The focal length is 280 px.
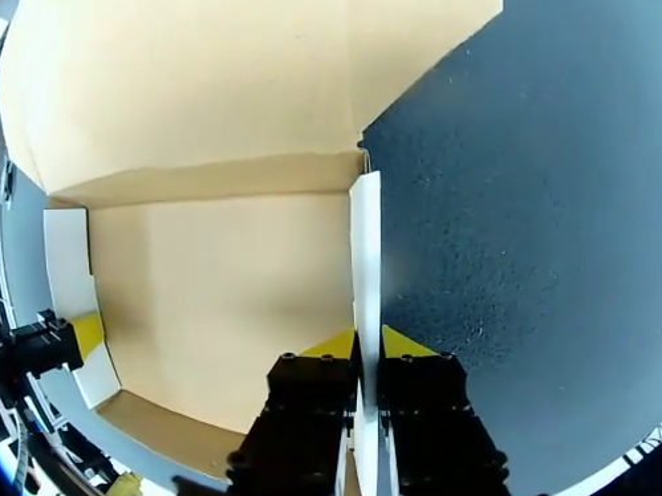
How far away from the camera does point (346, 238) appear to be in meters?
0.115

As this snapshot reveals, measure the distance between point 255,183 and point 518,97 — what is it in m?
0.127

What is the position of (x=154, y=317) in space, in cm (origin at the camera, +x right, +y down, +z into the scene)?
(-10.7, 4.2, 14.0)

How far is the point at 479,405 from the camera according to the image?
11.2cm

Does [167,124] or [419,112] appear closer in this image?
[419,112]

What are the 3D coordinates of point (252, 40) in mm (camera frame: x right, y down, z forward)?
(-45, -106, 112)

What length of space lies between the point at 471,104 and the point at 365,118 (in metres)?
0.047

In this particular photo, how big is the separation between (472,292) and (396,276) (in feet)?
0.113

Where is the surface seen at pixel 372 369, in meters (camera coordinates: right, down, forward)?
(0.013, 0.042, 0.089)

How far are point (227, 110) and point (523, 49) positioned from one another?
5.96 inches

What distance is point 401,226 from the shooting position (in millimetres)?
110

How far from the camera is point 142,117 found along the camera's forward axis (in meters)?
0.129

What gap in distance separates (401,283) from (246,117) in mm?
102

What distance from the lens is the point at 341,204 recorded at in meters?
0.114

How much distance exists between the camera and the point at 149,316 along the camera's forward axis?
141 millimetres

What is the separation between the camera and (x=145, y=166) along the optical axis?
13.1 cm

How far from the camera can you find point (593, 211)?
0.090m

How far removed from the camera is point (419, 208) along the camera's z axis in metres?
0.107

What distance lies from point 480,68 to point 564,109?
1.90 inches

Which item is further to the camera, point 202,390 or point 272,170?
point 202,390
